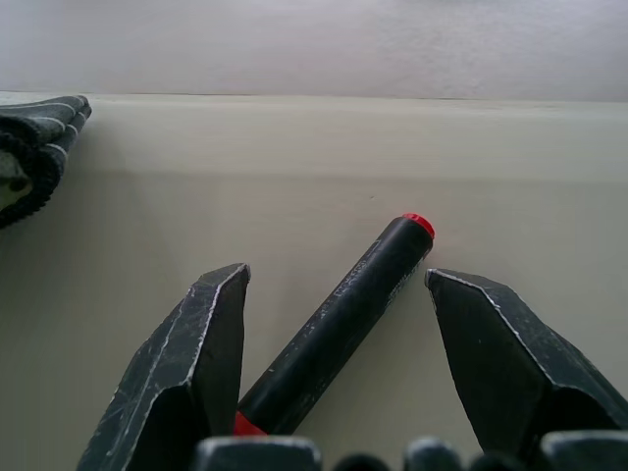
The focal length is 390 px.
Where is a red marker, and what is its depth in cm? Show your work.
Pixel: (334, 325)
Edge pixels: (315, 313), (356, 348)
Size in the image = sqrt((356 - 315)^2 + (348 - 313)^2) = 54 px
Physical size ≈ 1.8 cm
Depth = focal length * physical size / size in the image = 390 * 1.8 / 54 = 13.0 cm
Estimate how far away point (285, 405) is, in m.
0.116
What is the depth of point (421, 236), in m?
0.146
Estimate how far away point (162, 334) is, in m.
0.065
